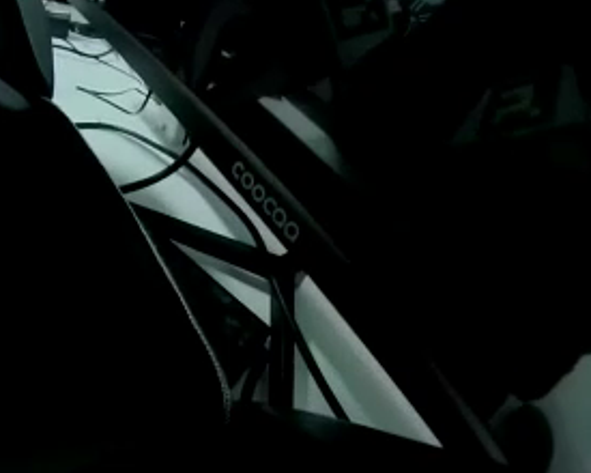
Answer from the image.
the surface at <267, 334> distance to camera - 19.1 centimeters.
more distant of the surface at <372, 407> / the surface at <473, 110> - The surface at <372, 407>.
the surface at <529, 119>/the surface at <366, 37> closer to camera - The surface at <529, 119>.
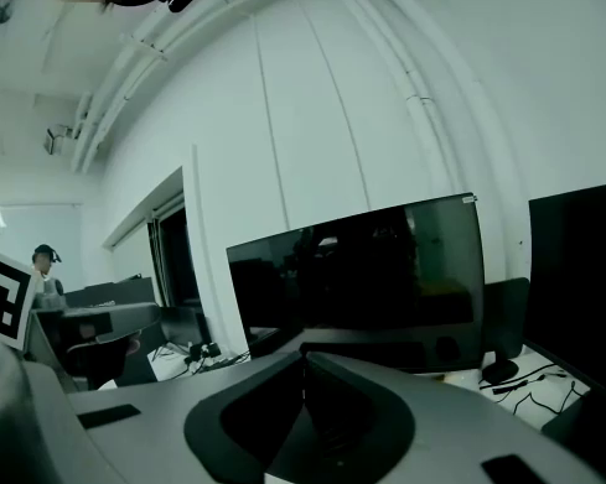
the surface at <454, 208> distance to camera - 29.2 centimeters.
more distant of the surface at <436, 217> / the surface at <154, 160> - The surface at <154, 160>.
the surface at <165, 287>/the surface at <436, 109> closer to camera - The surface at <436, 109>.
